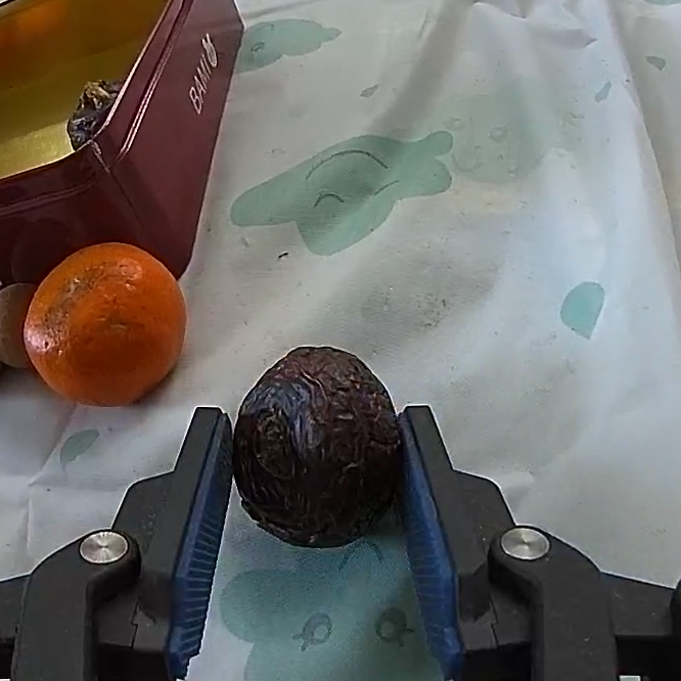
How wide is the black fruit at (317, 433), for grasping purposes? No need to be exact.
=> Approx. 30 mm
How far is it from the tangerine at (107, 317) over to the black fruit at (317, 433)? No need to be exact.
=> Approx. 62 mm
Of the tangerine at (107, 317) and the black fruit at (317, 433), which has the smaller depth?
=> The black fruit
